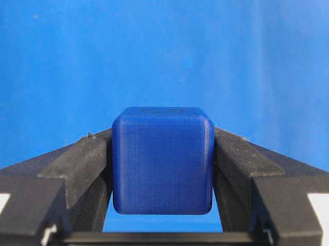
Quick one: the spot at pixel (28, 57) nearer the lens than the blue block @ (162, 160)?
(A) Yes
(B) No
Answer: B
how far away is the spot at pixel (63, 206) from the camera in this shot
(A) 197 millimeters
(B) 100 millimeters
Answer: B
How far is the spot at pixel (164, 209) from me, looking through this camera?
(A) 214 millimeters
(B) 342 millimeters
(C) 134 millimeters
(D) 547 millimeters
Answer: C
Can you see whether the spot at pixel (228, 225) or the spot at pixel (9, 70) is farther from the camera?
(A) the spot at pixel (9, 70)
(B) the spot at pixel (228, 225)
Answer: A
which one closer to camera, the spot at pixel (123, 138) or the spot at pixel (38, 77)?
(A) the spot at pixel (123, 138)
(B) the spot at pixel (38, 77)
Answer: A
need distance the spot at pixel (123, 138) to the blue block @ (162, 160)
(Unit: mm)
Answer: 18 millimeters.
